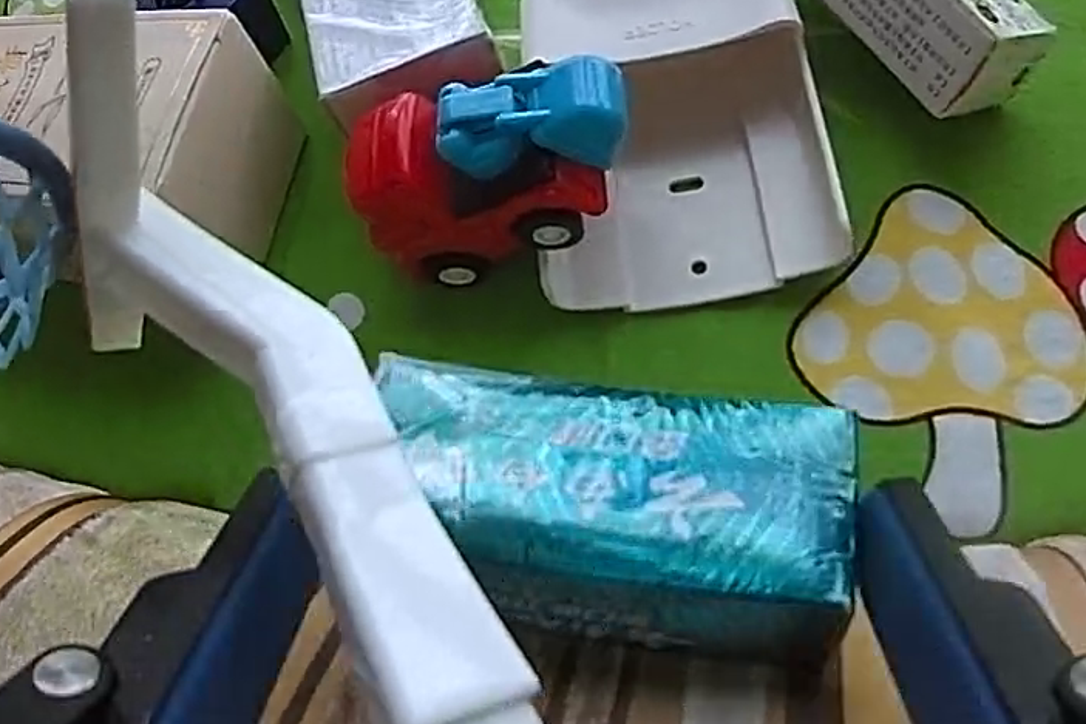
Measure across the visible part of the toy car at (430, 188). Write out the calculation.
Actual span ≈ 4.9 cm
Edge pixels: (347, 154), (568, 246)
Apparent span = √((568 - 347)² + (246 - 154)²) = 239 px
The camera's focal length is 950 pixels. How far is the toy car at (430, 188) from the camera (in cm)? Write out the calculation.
Depth = focal length · actual span / apparent span = 950 · 4.9 / 239 = 19.5 cm
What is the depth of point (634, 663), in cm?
12.5
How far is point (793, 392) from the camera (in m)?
0.188
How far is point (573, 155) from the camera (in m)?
0.180
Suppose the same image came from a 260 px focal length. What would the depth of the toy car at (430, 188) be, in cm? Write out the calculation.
Depth = focal length · actual span / apparent span = 260 · 4.9 / 239 = 5.3 cm
